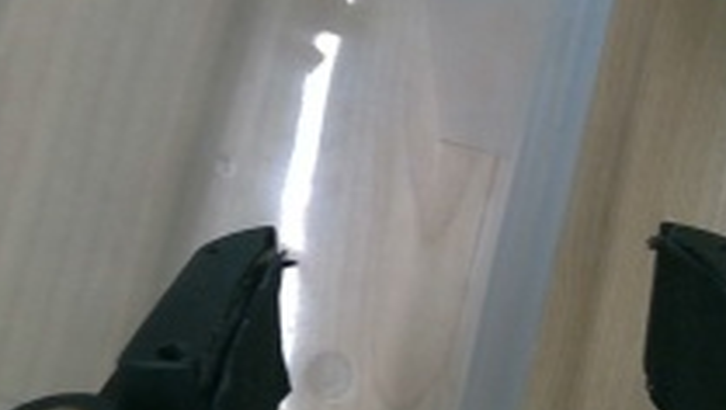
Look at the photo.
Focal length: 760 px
What's the distance to the point at (477, 290) from the camera position?
=> 19 centimeters.
I need to know: is the point at (359, 126) over 38 centimeters from the camera?
=> No.
Compute the depth of the point at (210, 109) in camera coordinates.
=> 20 centimeters.
